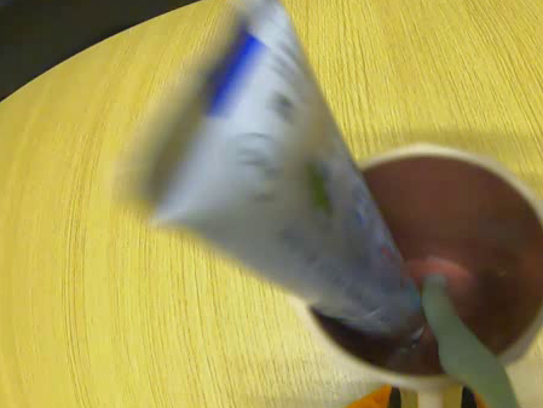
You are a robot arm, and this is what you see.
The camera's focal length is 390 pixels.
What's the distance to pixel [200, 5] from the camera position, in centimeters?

Approximately 36.1 cm.

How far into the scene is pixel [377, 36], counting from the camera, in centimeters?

It's about 27.2 cm away.

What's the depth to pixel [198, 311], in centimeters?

I'd say 22.8 cm.

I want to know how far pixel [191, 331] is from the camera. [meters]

I'd estimate 0.225 m.

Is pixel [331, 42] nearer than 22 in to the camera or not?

Yep.

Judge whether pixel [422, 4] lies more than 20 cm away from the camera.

Yep.

